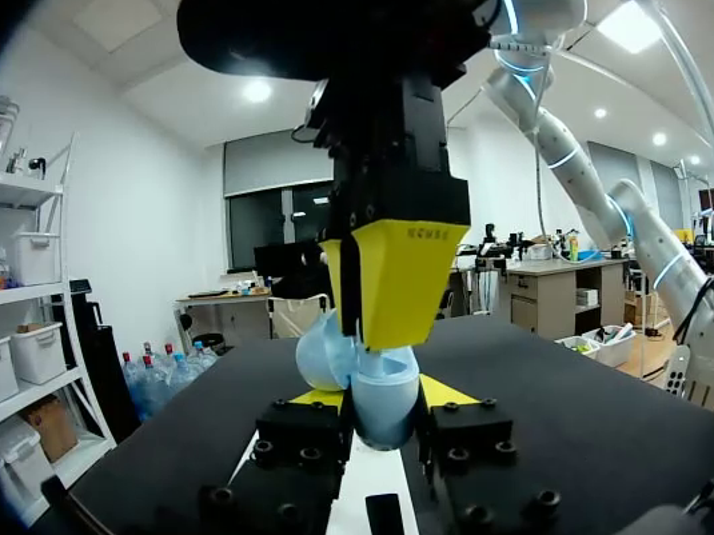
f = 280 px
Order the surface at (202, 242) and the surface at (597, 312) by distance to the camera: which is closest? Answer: surface at (597, 312)
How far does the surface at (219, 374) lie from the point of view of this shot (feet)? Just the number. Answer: 1.5
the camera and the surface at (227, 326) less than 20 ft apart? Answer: Yep.
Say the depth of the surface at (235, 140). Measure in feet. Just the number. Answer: 9.6
